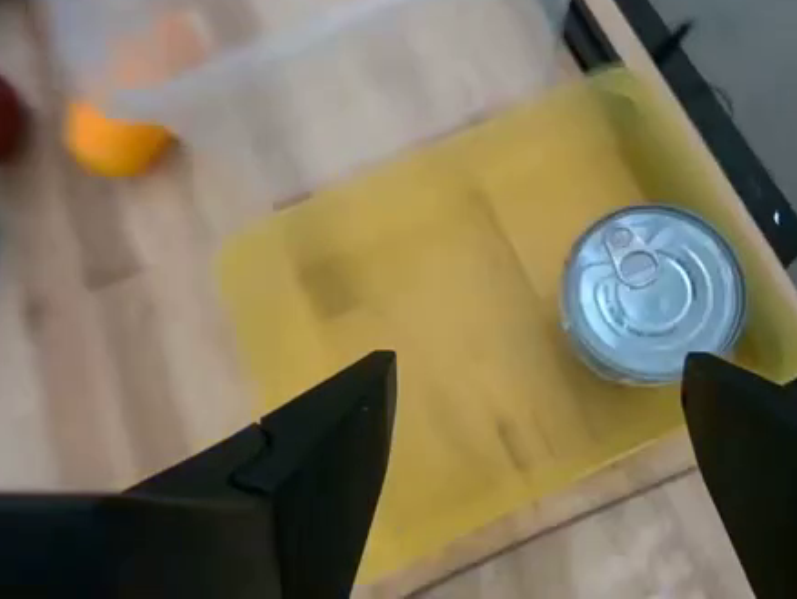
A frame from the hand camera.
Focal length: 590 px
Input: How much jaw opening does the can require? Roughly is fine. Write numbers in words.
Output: eighty-six millimetres
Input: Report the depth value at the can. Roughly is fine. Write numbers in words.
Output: two hundred eighty-five millimetres
